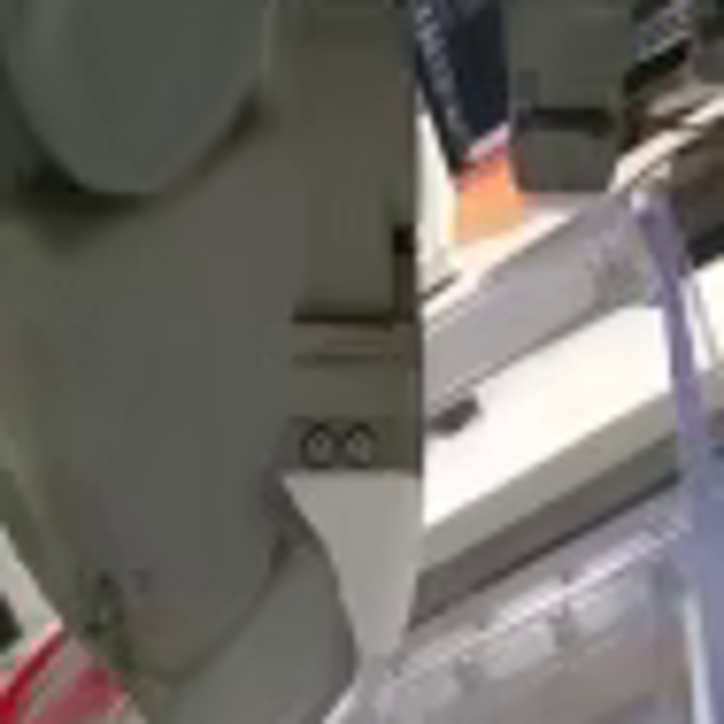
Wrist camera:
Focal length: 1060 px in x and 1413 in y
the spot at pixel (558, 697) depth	21.5 centimetres.
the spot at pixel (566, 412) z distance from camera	55.5 centimetres.
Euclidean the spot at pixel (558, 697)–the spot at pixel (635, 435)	33.0 centimetres.
